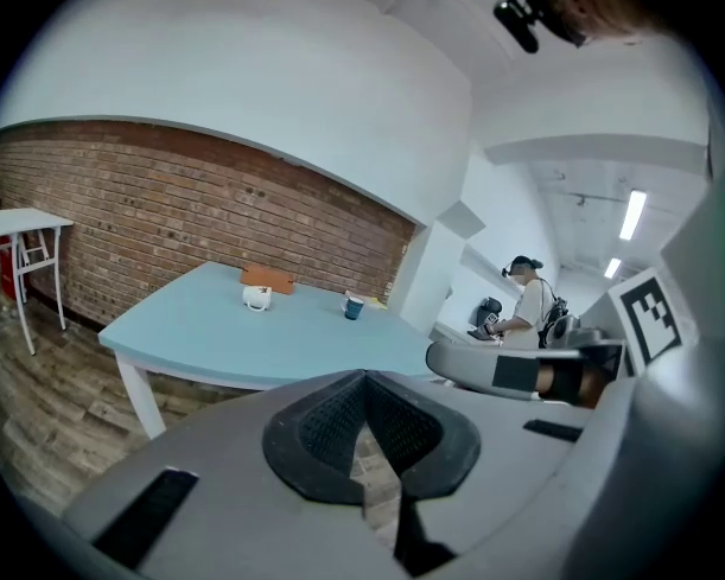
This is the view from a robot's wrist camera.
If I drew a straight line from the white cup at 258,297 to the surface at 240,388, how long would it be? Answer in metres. Approximately 0.317 m.
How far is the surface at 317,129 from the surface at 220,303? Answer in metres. Approximately 0.926 m.
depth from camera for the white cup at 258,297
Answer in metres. Approximately 0.547 m.
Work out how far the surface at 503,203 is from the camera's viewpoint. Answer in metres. Approximately 1.490 m.
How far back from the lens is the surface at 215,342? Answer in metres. Approximately 0.339 m.
